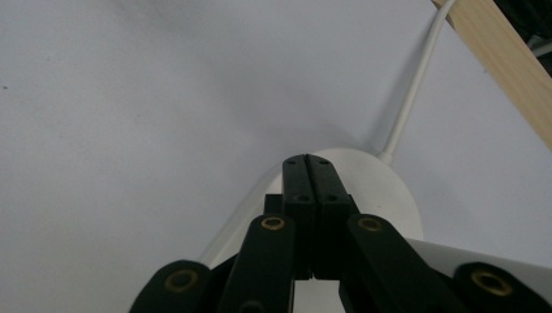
The camera is separated from the spot at column 195, row 69 by 15.8 cm.
The camera is separated from the spot at column 27, row 294 by 12.4 cm.
The camera is separated from the spot at column 103, row 111 by 14.2 cm.
The camera is separated from the spot at column 512, row 54 by 23.7 cm.
The camera is separated from the spot at column 208, row 88 by 15.9 cm.
